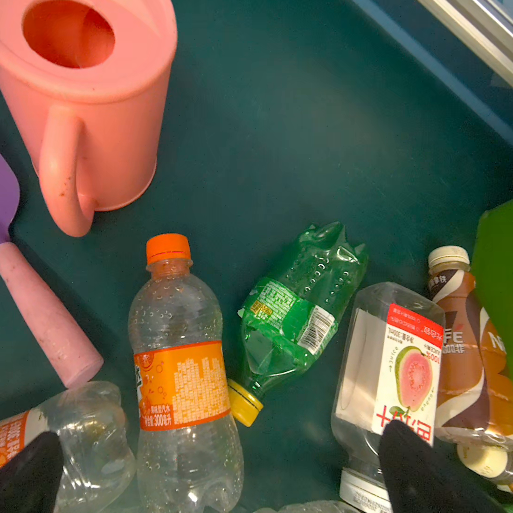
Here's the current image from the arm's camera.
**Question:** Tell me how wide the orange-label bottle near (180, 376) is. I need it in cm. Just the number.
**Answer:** 5

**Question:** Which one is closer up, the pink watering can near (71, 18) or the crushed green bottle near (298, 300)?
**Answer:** pink watering can

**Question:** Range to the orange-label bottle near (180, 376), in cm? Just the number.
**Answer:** 18

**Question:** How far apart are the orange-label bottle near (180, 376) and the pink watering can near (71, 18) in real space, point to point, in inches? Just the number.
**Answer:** 7

